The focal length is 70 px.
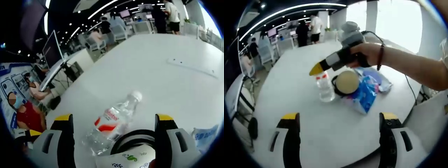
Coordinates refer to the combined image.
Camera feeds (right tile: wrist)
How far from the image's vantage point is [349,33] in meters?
0.17

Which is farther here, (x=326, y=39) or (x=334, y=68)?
(x=326, y=39)

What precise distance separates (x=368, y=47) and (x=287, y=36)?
11.111 feet

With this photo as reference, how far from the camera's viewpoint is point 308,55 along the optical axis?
0.56 m

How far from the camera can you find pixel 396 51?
119 mm

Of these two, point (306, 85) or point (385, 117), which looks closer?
point (385, 117)

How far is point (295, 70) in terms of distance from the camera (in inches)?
15.11

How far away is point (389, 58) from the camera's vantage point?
13.2cm

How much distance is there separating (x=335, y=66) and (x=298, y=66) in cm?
35.0

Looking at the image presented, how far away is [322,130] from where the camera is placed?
164 mm

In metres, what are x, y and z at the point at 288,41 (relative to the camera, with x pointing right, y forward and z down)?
(-1.393, 1.456, -1.130)

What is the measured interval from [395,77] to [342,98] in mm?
363

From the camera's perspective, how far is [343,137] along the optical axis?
0.494ft

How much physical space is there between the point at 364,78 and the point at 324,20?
19.071 ft

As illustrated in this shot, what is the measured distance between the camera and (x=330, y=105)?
8.98 inches

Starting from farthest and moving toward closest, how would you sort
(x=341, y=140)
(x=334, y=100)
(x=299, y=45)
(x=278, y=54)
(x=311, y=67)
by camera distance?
(x=299, y=45) > (x=278, y=54) > (x=311, y=67) > (x=334, y=100) > (x=341, y=140)

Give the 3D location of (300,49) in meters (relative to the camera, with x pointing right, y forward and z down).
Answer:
(-0.466, 0.755, -0.393)

